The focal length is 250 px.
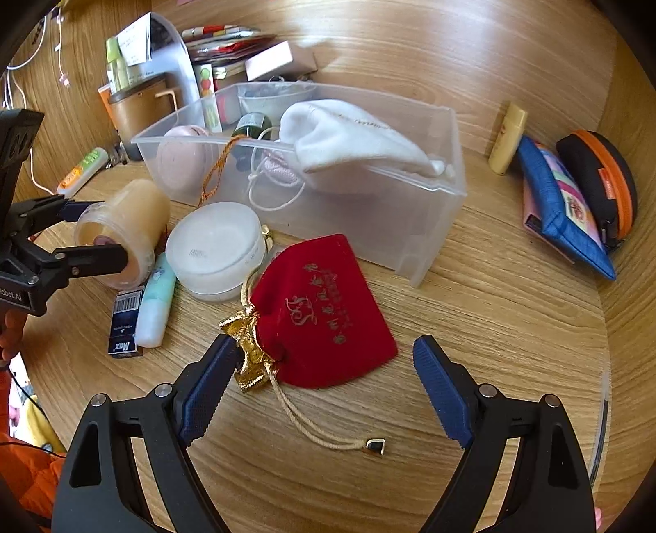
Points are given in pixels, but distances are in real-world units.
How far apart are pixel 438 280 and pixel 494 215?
123mm

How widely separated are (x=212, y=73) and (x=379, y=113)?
22.4 centimetres

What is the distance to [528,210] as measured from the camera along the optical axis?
20.1 centimetres

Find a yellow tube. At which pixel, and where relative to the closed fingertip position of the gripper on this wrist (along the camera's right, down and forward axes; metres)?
(509, 140), offset (0.229, -0.201, 0.092)

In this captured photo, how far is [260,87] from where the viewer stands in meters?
0.236

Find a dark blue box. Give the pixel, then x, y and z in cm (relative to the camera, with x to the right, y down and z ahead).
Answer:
(123,328), at (-13.3, 3.8, 12.5)

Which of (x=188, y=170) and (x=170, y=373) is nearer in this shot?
(x=170, y=373)

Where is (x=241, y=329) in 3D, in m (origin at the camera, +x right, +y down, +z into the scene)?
(-0.044, 0.030, 0.126)

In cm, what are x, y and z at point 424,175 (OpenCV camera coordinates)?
(5.9, -5.7, 13.3)

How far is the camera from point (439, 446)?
0.100 meters

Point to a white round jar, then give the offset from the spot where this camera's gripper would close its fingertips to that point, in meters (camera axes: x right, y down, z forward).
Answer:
(217,250), offset (-0.063, -0.049, 0.008)

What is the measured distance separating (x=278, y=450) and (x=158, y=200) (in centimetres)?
17.9

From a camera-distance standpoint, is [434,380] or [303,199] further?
[303,199]

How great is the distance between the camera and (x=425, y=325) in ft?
0.472

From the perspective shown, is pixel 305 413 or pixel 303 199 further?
pixel 303 199

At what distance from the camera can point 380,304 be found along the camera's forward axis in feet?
0.501

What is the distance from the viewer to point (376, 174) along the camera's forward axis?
0.359 feet

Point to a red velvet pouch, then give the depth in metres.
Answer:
(328, 316), 0.125 metres

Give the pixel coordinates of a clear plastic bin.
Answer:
(435, 213)

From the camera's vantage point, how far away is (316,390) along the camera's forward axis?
0.121 meters

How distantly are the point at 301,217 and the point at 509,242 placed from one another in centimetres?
18.9

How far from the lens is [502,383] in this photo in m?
0.118

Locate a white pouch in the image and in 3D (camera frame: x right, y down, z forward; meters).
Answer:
(353, 144), at (0.013, -0.057, 0.102)
